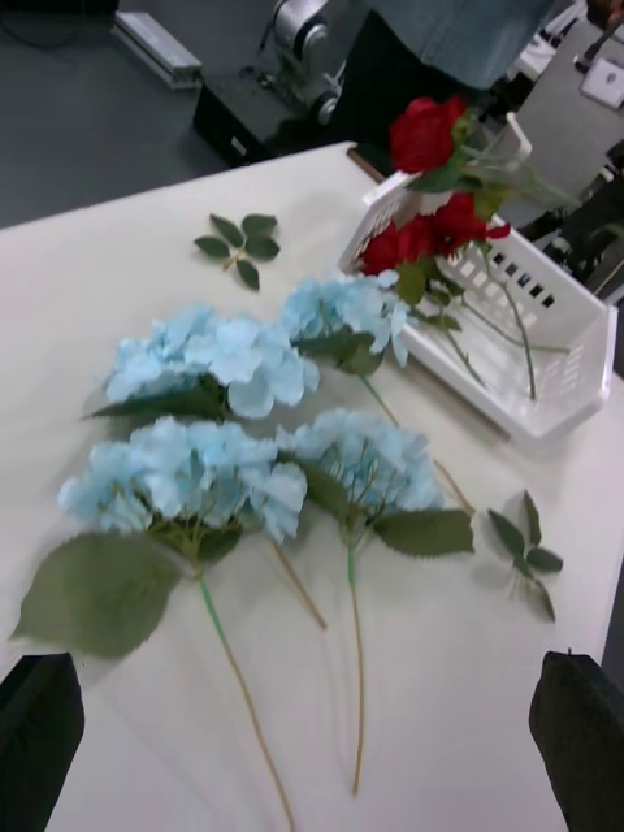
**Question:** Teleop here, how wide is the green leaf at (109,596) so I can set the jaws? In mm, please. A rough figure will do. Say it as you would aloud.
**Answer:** ninety millimetres

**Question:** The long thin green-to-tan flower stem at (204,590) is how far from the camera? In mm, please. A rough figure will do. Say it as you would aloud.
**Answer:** three hundred eighty-five millimetres

